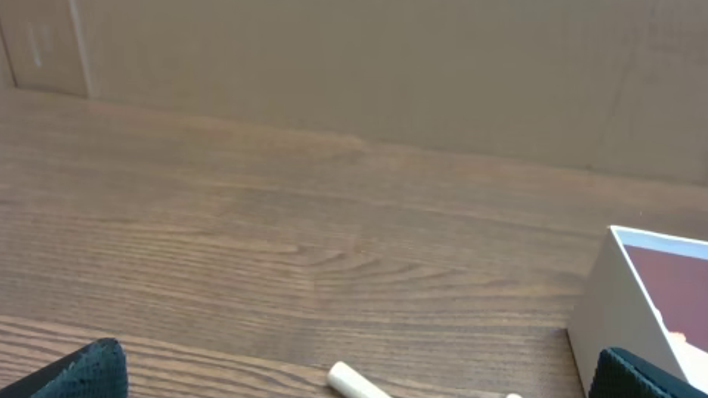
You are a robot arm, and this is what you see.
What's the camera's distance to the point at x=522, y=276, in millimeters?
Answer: 403 millimeters
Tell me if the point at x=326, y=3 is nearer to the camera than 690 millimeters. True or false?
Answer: true
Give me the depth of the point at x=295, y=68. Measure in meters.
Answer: 0.587 meters
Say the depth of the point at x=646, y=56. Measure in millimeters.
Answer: 529 millimeters
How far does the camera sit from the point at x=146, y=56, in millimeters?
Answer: 603 millimeters
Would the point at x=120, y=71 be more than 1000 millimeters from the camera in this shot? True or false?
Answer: false
